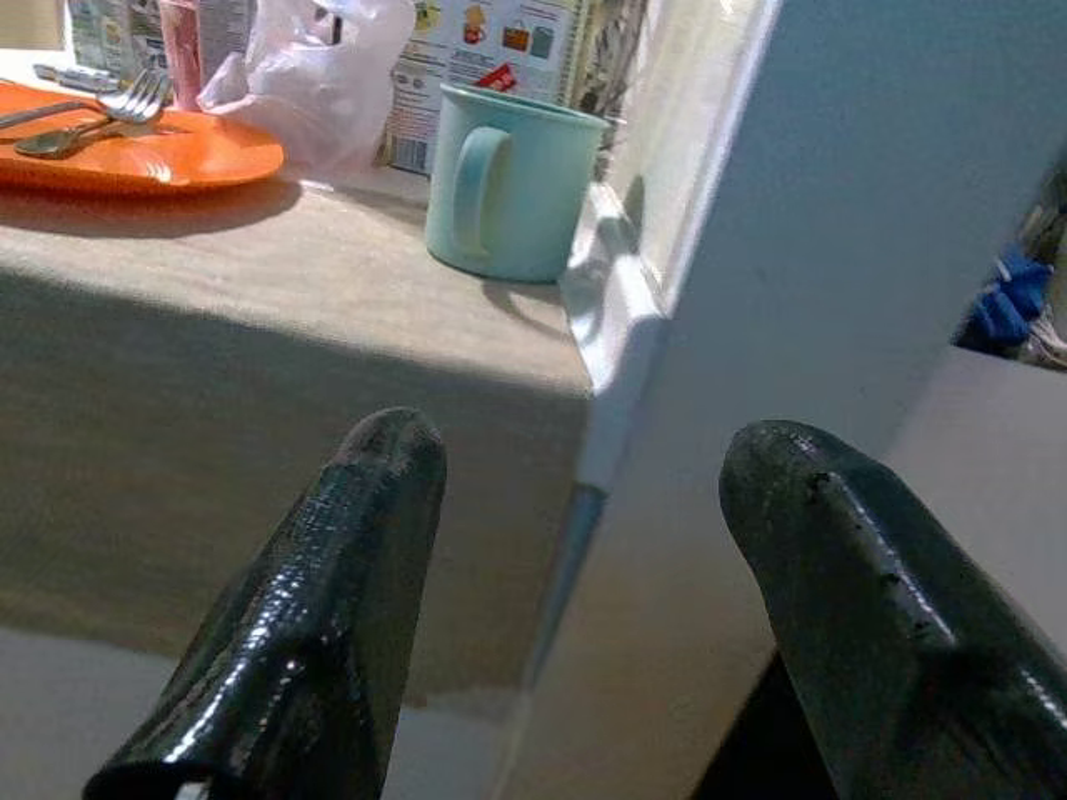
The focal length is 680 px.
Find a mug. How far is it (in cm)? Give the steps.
Location: (499, 182)
Endpoints: (430, 170), (581, 205)
Apparent size = √((581 − 430)² + (205 − 170)²) = 155 px
Physical size ≈ 7.4 cm
Depth = focal length × physical size ÷ apparent size = 680 × 7.4 ÷ 155 = 32.5 cm
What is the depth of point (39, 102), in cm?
41.2
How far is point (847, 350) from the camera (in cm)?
21.6
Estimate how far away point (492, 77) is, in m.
0.496
